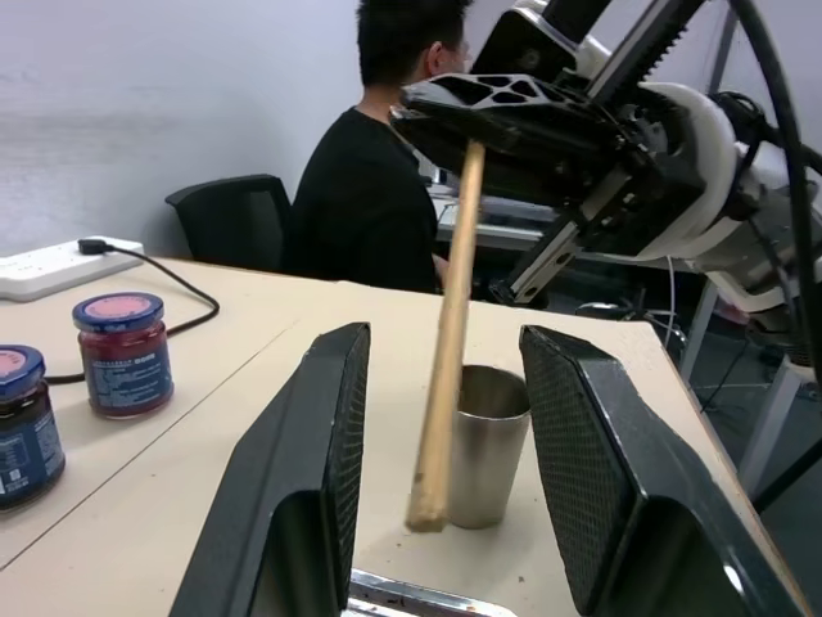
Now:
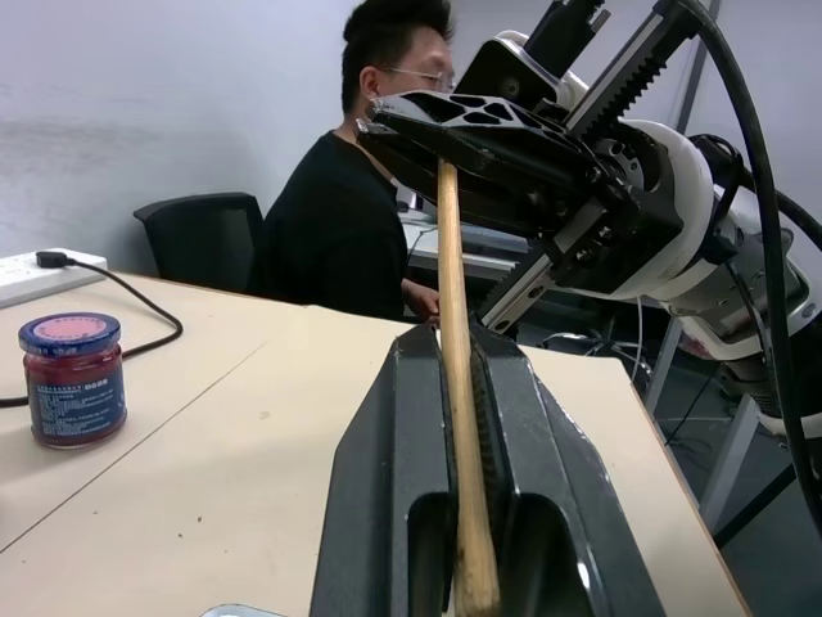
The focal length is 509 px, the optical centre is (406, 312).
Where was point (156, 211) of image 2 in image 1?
[186, 196]
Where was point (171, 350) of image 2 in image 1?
[210, 327]
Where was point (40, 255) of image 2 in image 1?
[82, 243]
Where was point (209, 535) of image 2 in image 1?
hidden
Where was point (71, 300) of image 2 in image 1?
[113, 284]
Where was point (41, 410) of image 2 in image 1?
[97, 384]
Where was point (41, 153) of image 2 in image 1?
[76, 145]
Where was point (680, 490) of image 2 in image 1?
[715, 446]
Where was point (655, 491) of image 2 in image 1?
hidden
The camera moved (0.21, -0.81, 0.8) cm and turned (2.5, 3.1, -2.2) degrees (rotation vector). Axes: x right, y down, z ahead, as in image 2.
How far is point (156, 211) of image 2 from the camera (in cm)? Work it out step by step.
In image 1: (186, 196)
Lens distortion: small
Corrected for the turn = (186, 196) rotated by (-2.5, -3.1, 2.2) degrees = (159, 208)
Parallax in x = 159 - 156 = 3 px, too small to triangulate
Estimated depth ≈ 80.9 cm
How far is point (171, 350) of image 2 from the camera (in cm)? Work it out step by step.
In image 1: (210, 327)
Lens distortion: small
Corrected for the turn = (210, 327) rotated by (-2.5, -3.1, 2.2) degrees = (176, 342)
Parallax in y = 342 - 350 = -8 px, too small to triangulate
Estimated depth ≈ 50.6 cm
